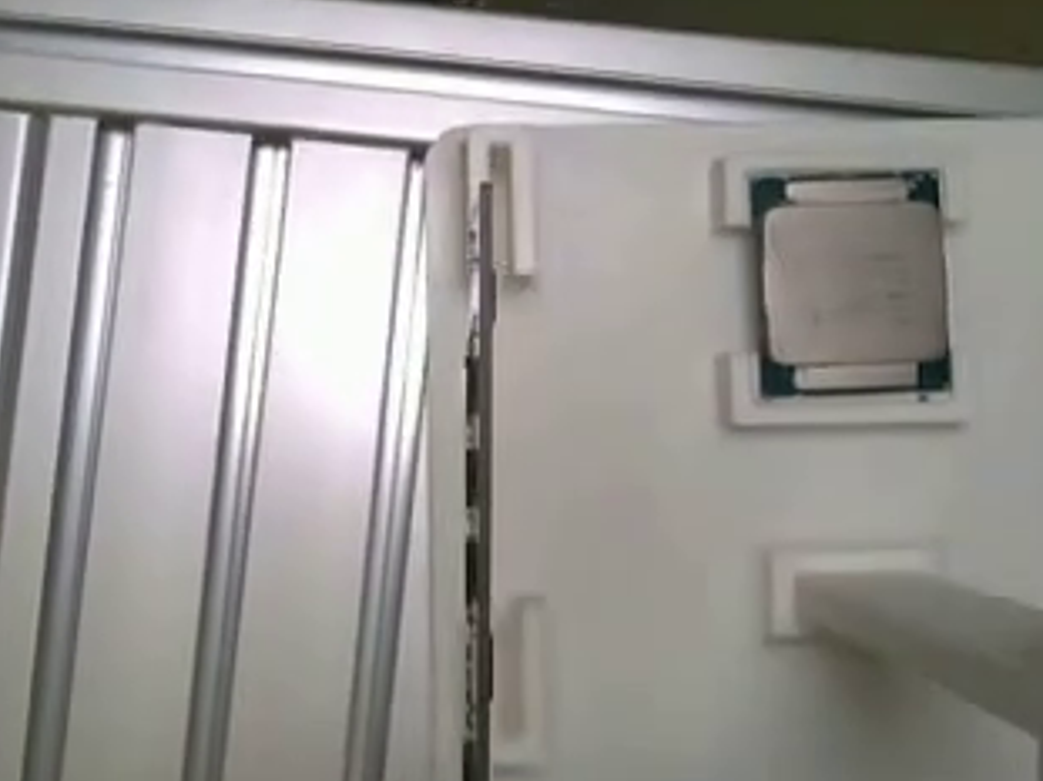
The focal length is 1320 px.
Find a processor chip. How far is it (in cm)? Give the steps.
Position in the image: (850, 243)
Edges: (847, 177), (856, 394)
Apparent size = √((856 - 847)² + (394 - 177)²) = 217 px
True size ≈ 5.2 cm
Distance from the camera = focal length × true size / apparent size = 1320 × 5.2 / 217 = 31.6 cm
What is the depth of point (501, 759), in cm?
29.3
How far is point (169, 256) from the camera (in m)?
0.334
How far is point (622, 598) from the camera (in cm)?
31.6
